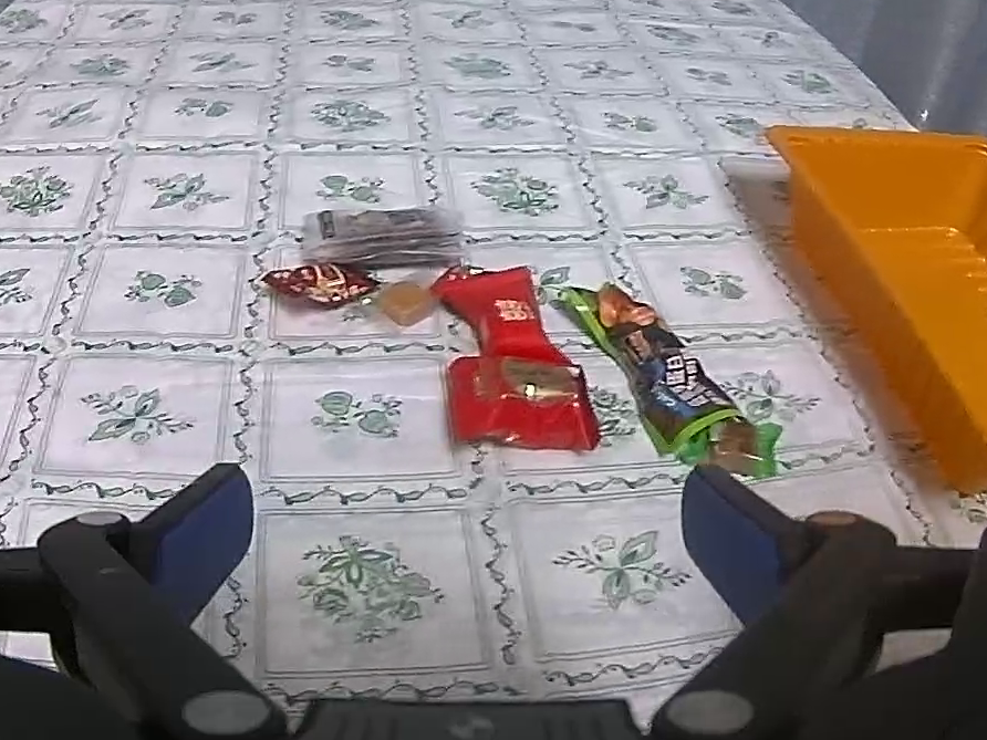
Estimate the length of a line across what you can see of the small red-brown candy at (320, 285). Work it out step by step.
Real size ≈ 5.7 cm
Endpoints: (263, 278), (373, 293)
Apparent size = √((373 − 263)² + (293 − 278)²) = 111 px
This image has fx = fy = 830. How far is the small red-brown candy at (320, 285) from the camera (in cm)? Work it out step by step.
Depth = focal length × real size ÷ apparent size = 830 × 5.7 ÷ 111 = 42.6 cm
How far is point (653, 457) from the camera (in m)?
0.363
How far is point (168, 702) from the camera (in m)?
0.061
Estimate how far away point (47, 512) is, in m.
0.301
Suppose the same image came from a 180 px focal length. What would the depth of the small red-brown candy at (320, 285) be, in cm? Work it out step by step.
Depth = focal length × real size ÷ apparent size = 180 × 5.7 ÷ 111 = 9.2 cm
